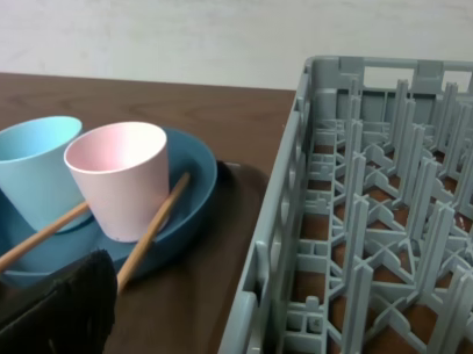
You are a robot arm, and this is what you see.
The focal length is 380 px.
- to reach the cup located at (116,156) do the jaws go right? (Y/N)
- N
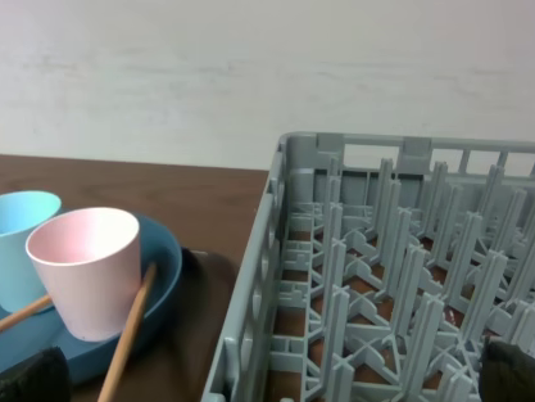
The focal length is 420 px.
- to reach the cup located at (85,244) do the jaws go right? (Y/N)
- N
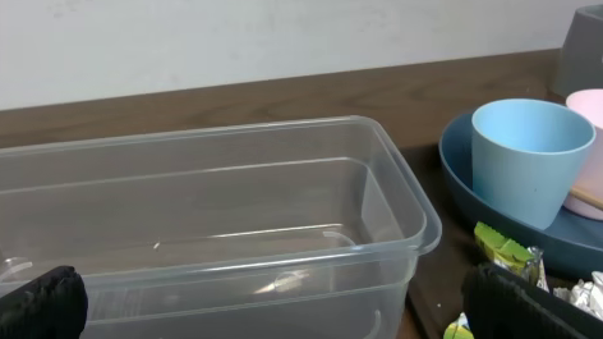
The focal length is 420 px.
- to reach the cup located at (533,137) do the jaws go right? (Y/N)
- Y
